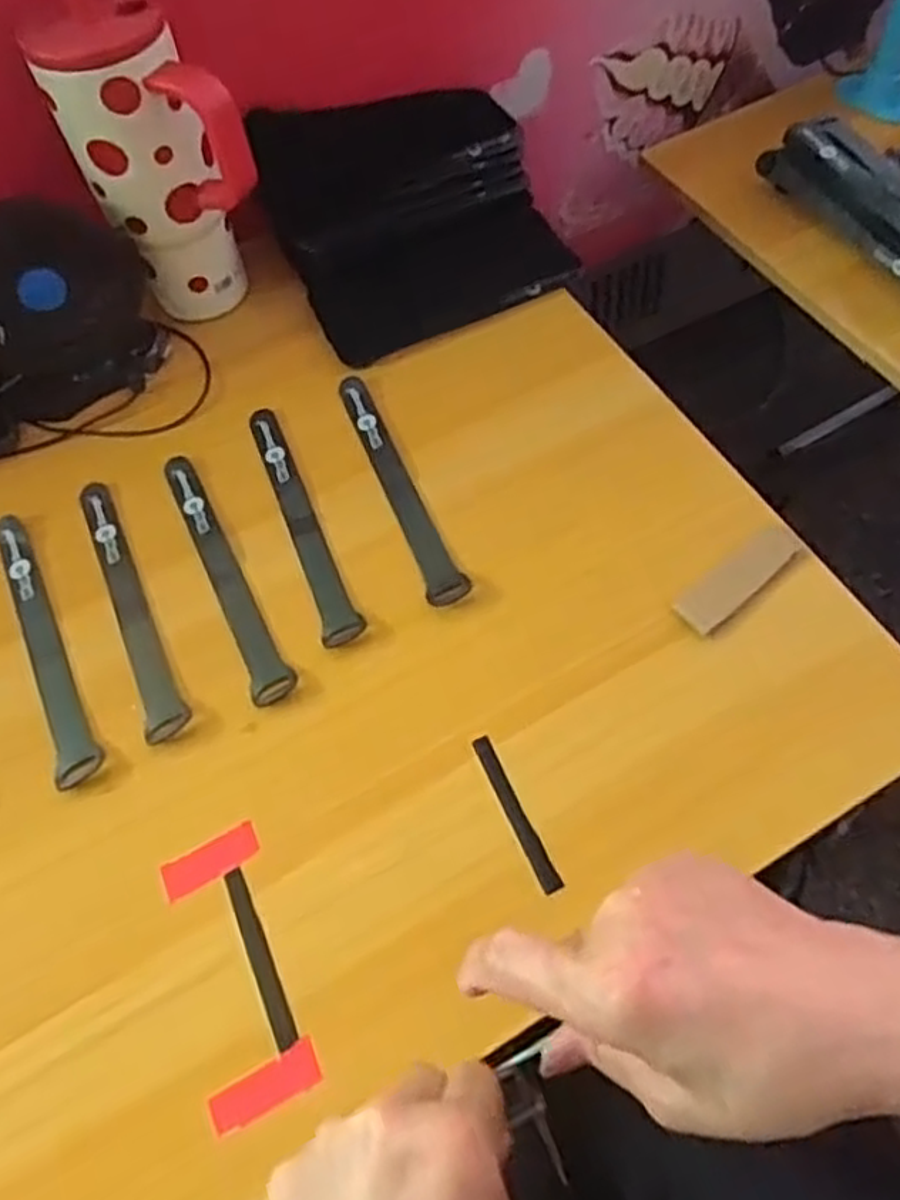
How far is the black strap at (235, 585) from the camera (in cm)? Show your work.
Edges: (184, 457), (279, 701)
Actual size ≈ 16.2 cm
Size in pixels = √((279 − 184)² + (701 − 457)²) = 262 px
Focal length ≈ 870 px
Depth = focal length × actual size / size in pixels = 870 × 16.2 / 262 = 53.8 cm
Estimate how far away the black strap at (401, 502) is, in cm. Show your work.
Edges: (340, 385), (455, 604)
Actual size ≈ 16.0 cm
Size in pixels = √((455 − 340)² + (604 − 385)²) = 247 px
Depth = focal length × actual size / size in pixels = 870 × 16.0 / 247 = 56.4 cm
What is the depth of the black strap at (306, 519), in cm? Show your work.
Edges: (268, 409), (348, 644)
Actual size ≈ 15.8 cm
Size in pixels = √((348 − 268)² + (644 − 409)²) = 248 px
Depth = focal length × actual size / size in pixels = 870 × 15.8 / 248 = 55.4 cm
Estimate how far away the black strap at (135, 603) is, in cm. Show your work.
Edges: (101, 483), (171, 740)
Actual size ≈ 16.2 cm
Size in pixels = √((171 − 101)² + (740 − 483)²) = 266 px
Depth = focal length × actual size / size in pixels = 870 × 16.2 / 266 = 53.0 cm
